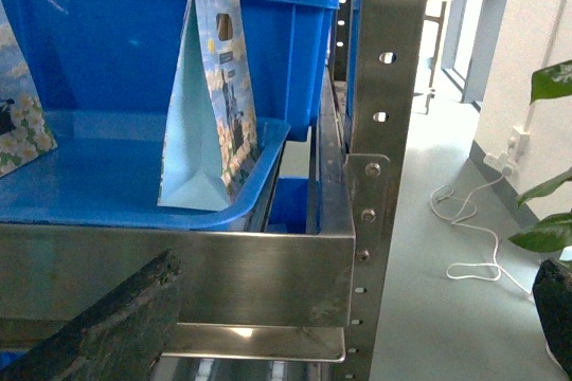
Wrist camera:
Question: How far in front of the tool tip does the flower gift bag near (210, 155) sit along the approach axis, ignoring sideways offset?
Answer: about 19.0 cm

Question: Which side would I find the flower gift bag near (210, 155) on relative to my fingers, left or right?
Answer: left

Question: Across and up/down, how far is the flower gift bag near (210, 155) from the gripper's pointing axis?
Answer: 9.2 cm to the left; 7.3 cm down

